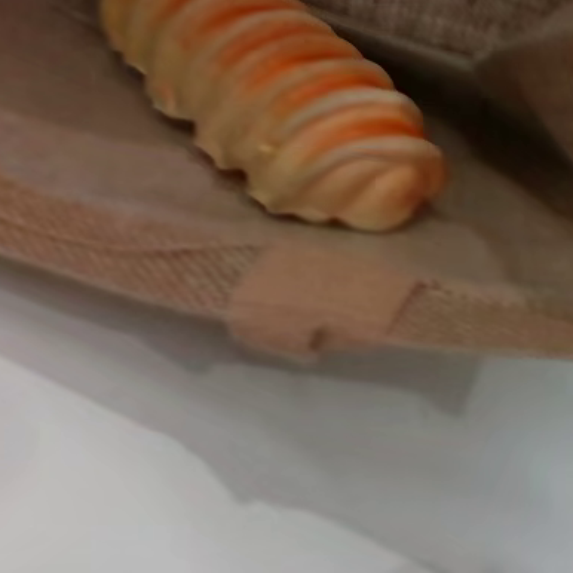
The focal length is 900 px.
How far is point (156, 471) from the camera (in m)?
0.196
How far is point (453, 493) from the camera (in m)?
0.230
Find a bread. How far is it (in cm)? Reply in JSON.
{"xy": [278, 83], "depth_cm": 24.1}
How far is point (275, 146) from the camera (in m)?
0.237
